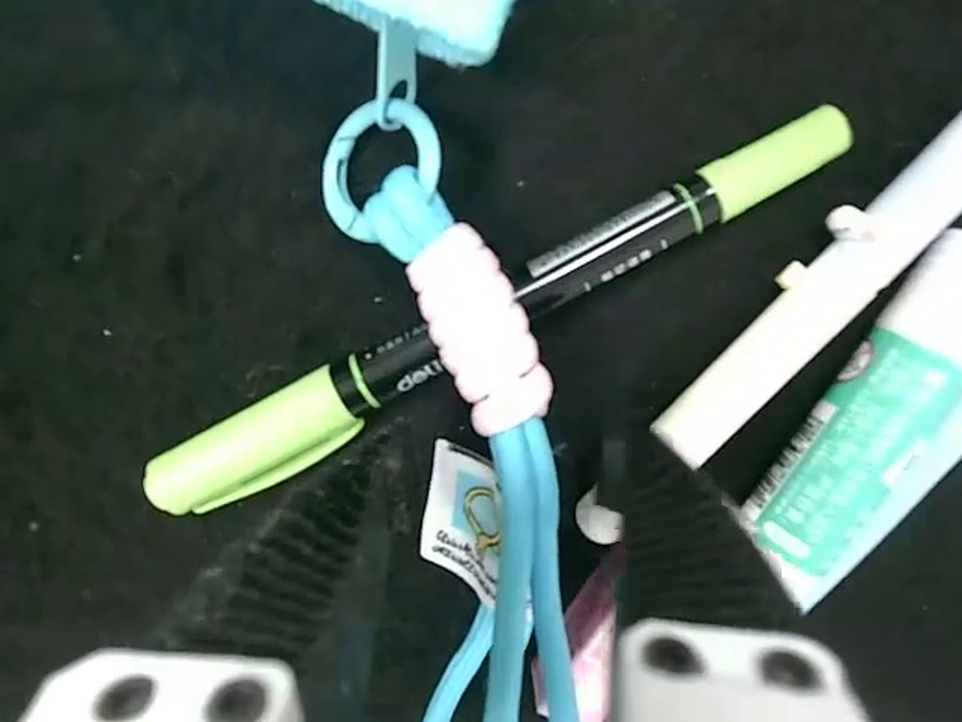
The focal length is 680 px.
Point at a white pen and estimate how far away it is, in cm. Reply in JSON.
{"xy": [782, 339], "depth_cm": 12.6}
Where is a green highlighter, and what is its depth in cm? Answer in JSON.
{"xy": [256, 444], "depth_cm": 12.4}
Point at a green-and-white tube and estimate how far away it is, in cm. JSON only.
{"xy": [872, 452], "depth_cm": 13.0}
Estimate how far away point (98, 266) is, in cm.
12.2
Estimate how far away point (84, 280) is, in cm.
12.3
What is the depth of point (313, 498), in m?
0.11
